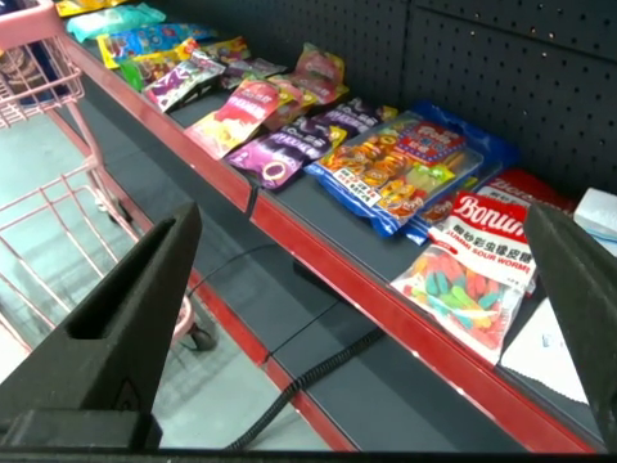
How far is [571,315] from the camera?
10.2cm

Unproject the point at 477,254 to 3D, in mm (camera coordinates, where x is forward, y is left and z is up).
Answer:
(431, -175, -23)

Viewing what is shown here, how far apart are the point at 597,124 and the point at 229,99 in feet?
1.732

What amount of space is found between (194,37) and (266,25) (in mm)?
198

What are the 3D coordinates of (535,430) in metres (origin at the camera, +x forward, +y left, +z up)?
(0.362, -0.199, -0.174)

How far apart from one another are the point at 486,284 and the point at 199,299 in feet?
2.510

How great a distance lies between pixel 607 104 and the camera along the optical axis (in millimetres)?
463

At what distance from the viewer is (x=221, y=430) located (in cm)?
87.0

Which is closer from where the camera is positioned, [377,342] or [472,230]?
[472,230]

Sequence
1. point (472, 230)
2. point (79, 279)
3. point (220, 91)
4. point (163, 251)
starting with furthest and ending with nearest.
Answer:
1. point (79, 279)
2. point (220, 91)
3. point (472, 230)
4. point (163, 251)

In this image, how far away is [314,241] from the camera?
1.686 feet

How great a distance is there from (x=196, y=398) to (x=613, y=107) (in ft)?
2.927

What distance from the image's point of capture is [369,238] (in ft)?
1.646

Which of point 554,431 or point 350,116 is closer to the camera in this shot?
point 554,431

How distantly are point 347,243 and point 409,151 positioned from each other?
6.33 inches

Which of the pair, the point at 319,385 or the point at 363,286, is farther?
the point at 319,385

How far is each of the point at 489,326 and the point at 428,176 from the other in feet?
0.673

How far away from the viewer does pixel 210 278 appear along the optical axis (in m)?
1.014

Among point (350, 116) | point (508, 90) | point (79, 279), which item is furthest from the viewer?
point (79, 279)

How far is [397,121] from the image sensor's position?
61.7 centimetres

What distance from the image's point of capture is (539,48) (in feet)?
1.599

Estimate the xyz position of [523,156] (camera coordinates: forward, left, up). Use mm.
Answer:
(574, -299, 104)

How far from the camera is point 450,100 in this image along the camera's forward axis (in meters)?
0.624
